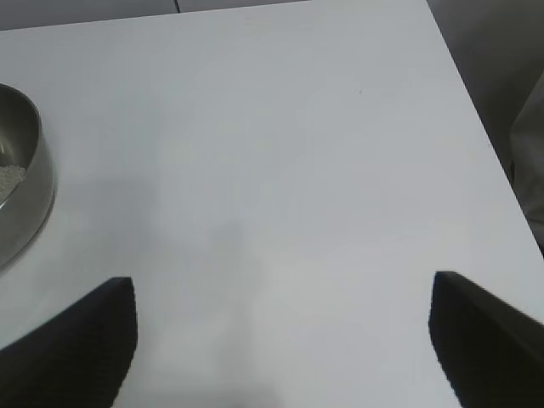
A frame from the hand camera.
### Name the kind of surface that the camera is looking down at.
A smooth white tabletop

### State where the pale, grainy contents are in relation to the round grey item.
The pale, grainy contents are inside the round grey item.

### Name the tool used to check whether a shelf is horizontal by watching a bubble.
A spirit level

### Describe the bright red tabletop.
The tabletop is white, not red.

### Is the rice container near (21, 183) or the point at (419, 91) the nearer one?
the rice container near (21, 183)

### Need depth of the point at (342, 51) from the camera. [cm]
about 53.7 centimetres

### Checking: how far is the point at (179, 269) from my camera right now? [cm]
about 35.4 centimetres

